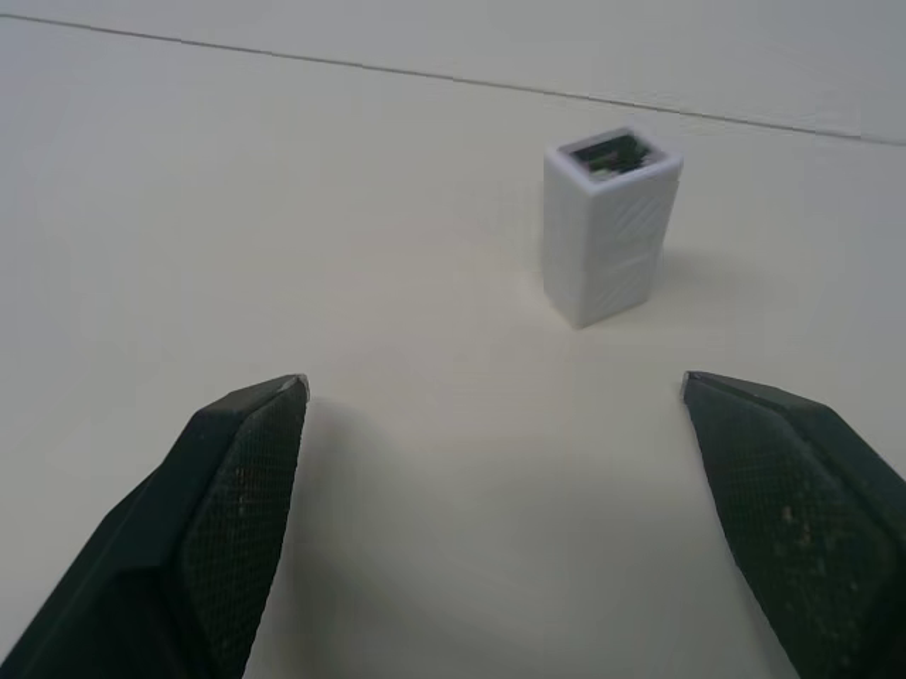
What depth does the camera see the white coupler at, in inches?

3.8

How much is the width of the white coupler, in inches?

0.9

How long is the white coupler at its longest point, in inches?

1.4

